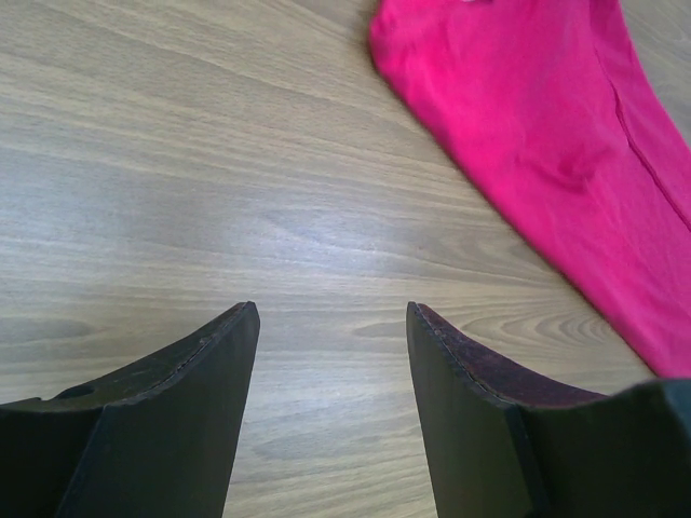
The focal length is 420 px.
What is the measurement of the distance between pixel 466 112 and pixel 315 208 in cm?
14.8

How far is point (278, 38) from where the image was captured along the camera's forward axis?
0.830 feet

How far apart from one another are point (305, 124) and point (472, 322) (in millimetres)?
194

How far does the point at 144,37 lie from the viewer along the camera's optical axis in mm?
215

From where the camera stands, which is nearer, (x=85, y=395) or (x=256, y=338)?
(x=85, y=395)

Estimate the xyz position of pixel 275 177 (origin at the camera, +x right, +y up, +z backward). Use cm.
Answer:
(-4.3, 5.2, -25.0)

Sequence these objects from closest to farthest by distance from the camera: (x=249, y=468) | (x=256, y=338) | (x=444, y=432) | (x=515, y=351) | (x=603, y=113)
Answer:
(x=444, y=432) < (x=256, y=338) < (x=249, y=468) < (x=515, y=351) < (x=603, y=113)

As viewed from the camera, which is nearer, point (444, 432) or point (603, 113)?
point (444, 432)

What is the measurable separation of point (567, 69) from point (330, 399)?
0.362 meters

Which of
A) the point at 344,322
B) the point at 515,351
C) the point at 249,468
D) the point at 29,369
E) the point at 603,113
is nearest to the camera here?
the point at 29,369

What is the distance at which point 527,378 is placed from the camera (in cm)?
8.1

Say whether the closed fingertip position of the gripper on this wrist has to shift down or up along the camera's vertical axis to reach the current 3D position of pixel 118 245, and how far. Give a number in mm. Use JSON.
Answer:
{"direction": "up", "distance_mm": 26}

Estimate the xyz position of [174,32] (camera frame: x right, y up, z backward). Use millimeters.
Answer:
(-93, 124, -223)

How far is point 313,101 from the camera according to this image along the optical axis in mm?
264

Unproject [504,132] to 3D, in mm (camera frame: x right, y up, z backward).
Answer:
(127, 108, -341)

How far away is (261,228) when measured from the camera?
0.245 metres

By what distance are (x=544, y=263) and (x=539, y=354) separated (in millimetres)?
81

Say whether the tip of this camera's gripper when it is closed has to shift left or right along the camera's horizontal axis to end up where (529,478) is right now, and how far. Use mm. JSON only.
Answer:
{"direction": "right", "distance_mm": 30}

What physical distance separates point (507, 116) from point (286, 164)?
200 millimetres

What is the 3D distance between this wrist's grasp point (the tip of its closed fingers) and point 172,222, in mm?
118

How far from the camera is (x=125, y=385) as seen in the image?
78 millimetres

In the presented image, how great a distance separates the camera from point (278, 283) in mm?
250

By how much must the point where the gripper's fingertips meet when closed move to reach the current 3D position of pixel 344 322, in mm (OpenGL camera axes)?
(4, -20, -123)

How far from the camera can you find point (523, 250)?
365 millimetres

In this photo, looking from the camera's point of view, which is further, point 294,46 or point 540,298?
point 540,298

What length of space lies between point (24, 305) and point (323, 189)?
0.166 meters

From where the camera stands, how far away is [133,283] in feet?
0.689
